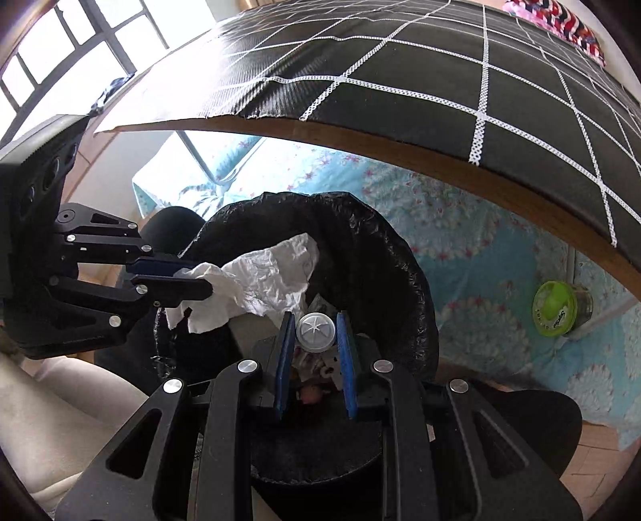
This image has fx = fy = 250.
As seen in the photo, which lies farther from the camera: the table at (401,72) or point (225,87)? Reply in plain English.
Point (225,87) is the more distant one.
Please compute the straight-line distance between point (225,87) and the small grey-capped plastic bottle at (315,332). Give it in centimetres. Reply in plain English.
Around 13.1 cm, point to point.
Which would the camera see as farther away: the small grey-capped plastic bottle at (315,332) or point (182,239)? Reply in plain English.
The more distant is point (182,239).
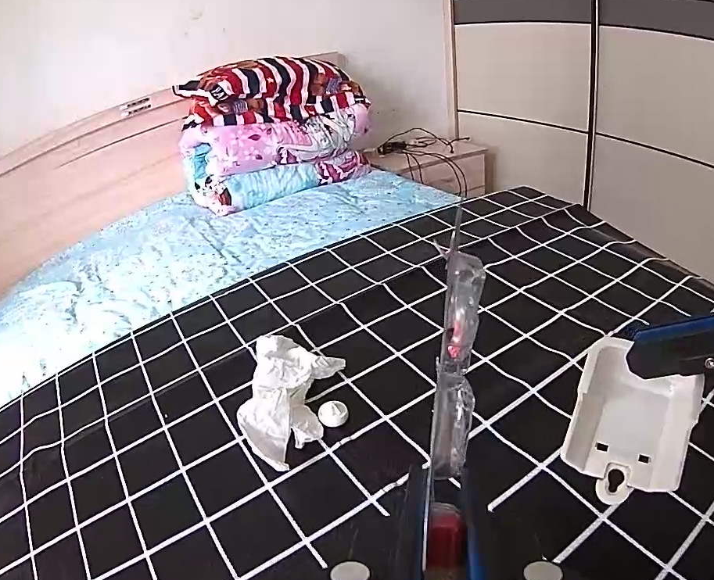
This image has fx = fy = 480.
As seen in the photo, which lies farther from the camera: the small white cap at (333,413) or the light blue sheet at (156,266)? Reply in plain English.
The light blue sheet is the more distant one.
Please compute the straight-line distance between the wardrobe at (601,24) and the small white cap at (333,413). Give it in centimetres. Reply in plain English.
Around 194.1 cm, point to point.
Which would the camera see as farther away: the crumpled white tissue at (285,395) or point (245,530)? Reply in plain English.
The more distant is the crumpled white tissue at (285,395).
